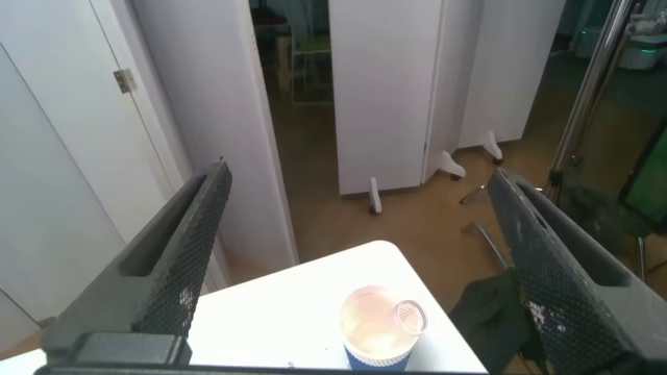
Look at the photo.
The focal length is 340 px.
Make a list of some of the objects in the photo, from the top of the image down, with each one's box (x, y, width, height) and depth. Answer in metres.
1. white door: [0, 0, 173, 321], 1.008 m
2. white folding partition: [459, 0, 106, 148], 1.584 m
3. blue and white cup: [340, 285, 87, 86], 0.305 m

